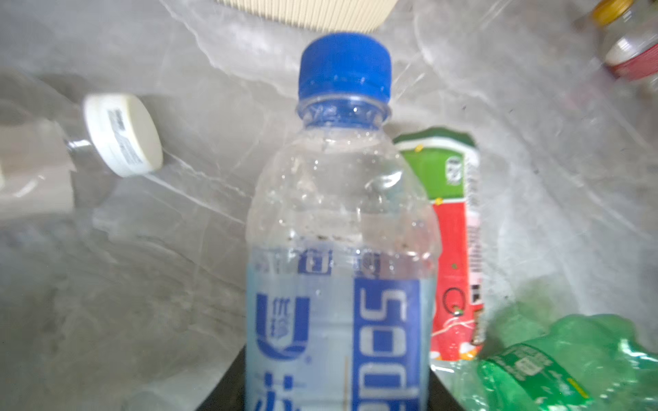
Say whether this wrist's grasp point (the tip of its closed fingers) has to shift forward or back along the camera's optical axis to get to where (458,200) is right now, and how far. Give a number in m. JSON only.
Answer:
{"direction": "forward", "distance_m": 0.034}

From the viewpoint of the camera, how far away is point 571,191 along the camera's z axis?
0.813 feet

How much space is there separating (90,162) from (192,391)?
14.3 cm

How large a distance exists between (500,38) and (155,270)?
386 mm

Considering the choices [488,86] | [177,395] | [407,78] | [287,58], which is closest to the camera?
[177,395]

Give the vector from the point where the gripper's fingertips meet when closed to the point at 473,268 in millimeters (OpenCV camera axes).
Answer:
(80, -17, 31)

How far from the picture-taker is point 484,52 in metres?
0.248

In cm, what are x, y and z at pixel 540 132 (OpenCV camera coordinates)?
(23.2, -7.2, 25.0)

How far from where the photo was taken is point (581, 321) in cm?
17.6

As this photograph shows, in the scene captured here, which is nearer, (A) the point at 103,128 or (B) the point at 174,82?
(A) the point at 103,128

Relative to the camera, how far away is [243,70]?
175mm

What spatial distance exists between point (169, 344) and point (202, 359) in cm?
2.1

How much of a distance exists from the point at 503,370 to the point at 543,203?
0.164m

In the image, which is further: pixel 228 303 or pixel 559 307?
pixel 559 307

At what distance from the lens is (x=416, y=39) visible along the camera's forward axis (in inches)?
8.87

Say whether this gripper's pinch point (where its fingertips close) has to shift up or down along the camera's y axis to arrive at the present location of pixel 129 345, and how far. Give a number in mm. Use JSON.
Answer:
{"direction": "down", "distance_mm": 26}

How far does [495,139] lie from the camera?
23.1 cm

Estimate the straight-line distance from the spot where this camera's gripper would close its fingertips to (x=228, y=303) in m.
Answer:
0.083

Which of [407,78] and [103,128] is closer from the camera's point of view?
[103,128]

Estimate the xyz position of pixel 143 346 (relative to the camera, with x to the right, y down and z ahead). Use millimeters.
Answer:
(-106, 78, 132)

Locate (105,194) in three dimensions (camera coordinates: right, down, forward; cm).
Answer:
(-13.5, -0.5, 14.0)

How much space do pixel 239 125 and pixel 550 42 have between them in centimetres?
38.1

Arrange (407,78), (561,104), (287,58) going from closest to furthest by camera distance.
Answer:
(287,58) → (407,78) → (561,104)

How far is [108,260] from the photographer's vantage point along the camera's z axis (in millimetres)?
135

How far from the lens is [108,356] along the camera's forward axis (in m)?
0.128

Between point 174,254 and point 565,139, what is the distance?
394 mm

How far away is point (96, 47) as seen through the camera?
15.1 centimetres
